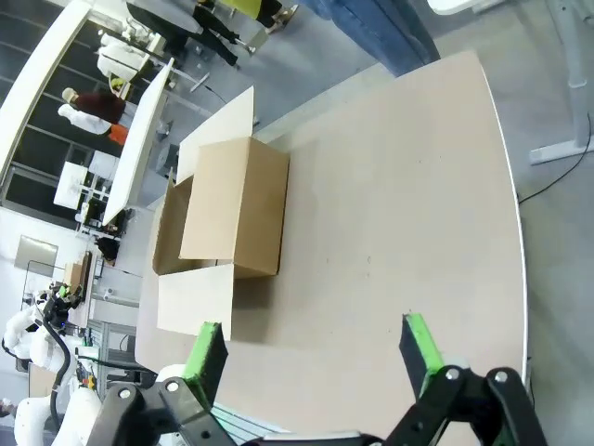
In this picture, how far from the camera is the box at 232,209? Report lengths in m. About 0.58 metres.
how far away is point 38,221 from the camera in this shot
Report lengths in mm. About 4490 millimetres.
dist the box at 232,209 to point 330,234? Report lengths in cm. About 18 centimetres.
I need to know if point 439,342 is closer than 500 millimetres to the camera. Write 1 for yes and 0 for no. 1
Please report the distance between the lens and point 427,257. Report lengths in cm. About 41 centimetres.
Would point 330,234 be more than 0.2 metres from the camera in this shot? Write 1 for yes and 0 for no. 1
